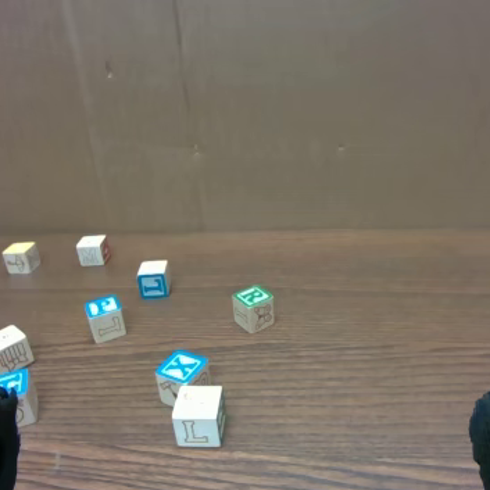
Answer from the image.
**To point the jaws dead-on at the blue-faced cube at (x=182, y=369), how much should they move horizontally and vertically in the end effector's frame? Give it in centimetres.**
5.7 centimeters left, then 15.2 centimeters down

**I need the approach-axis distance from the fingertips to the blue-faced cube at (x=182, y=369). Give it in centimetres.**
19.7 centimeters

